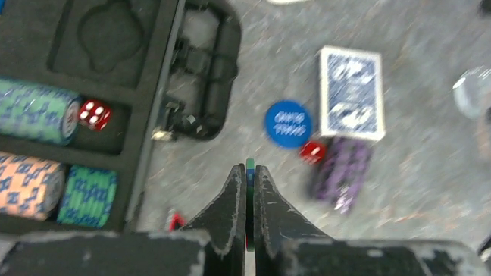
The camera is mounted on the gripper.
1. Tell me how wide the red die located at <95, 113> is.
I'd say 2.0 centimeters.
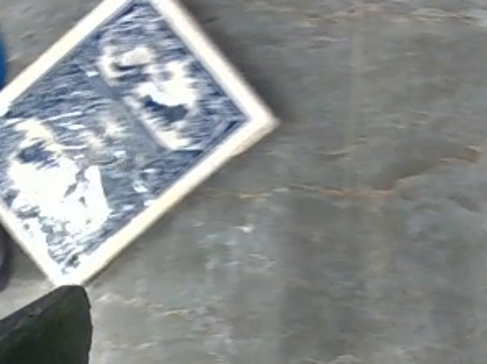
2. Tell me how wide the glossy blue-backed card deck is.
I'd say 8.9 centimeters.
